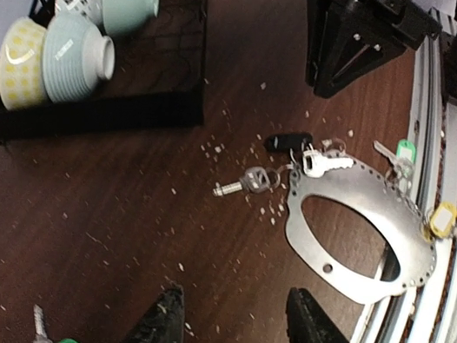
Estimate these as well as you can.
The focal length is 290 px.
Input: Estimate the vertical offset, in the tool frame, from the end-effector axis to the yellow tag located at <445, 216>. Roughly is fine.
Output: 7 centimetres down
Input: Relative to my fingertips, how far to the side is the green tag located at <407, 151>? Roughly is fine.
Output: 19 centimetres to the right
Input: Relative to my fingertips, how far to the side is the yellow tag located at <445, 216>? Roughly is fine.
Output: 21 centimetres to the right
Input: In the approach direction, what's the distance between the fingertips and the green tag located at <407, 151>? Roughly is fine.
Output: ~20 centimetres
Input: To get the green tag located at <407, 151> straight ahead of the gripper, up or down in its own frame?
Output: down
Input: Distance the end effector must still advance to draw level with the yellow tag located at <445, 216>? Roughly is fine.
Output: ~12 centimetres
